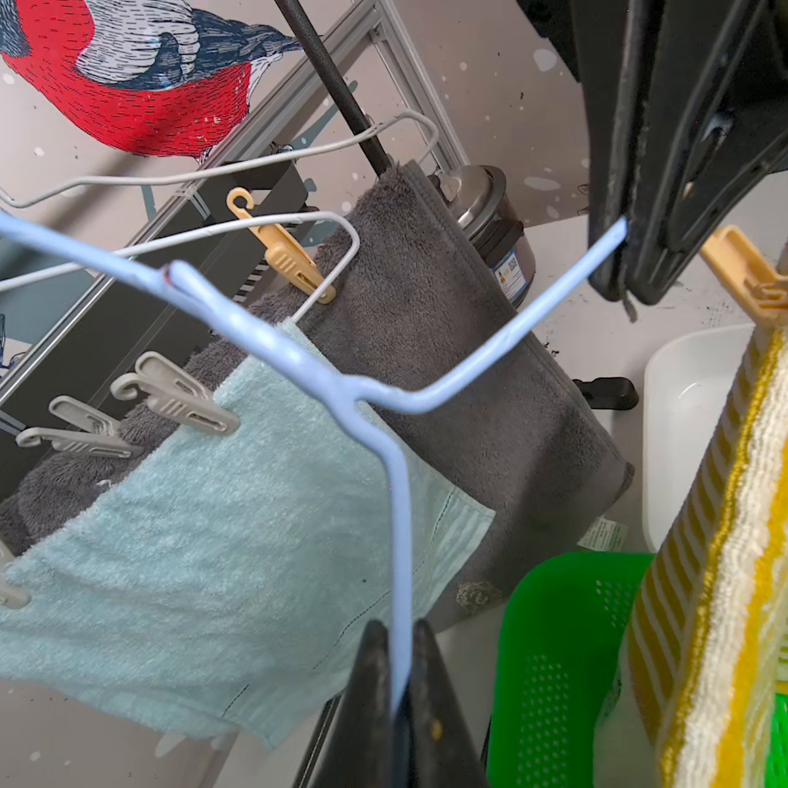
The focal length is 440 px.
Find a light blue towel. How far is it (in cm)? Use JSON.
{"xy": [207, 589], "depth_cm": 28.3}
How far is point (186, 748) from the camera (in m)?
0.562
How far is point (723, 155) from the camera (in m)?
0.114
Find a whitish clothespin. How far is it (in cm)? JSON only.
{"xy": [176, 392], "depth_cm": 20.4}
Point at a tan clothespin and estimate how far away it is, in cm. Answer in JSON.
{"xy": [772, 297], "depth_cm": 10.6}
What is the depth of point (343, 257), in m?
0.253
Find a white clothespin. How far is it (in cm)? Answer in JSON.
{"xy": [98, 441], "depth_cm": 26.2}
